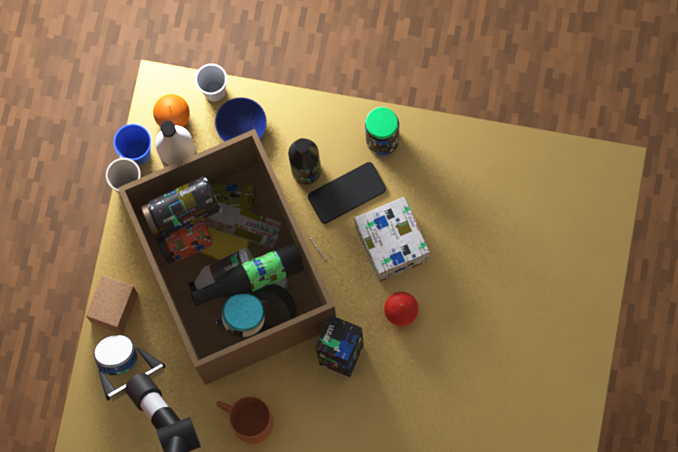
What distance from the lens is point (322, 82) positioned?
199.69 inches

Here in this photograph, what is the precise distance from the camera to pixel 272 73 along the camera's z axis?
16.670 feet

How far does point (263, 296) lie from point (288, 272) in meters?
0.075

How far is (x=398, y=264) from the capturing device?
166.21 inches

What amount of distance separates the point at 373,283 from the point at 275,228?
0.238m

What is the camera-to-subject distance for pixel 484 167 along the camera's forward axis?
4348 mm

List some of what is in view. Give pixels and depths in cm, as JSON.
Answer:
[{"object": "bottle", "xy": [253, 275], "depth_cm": 414.4}, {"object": "mug", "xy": [249, 419], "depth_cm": 423.3}]

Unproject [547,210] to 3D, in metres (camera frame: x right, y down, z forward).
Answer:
(0.439, -0.033, 4.322)

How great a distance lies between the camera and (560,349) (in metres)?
4.253

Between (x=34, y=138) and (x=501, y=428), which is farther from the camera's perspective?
(x=34, y=138)

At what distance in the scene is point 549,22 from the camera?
16.702 feet

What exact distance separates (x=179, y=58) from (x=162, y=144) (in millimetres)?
983

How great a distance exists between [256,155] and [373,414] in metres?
0.593

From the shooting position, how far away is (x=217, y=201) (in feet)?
13.655

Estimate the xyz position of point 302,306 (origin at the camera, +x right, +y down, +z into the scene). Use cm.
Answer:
(-7.6, 16.9, 428.6)

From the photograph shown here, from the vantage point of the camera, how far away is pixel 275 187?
413.4cm

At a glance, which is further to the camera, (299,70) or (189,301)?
(299,70)
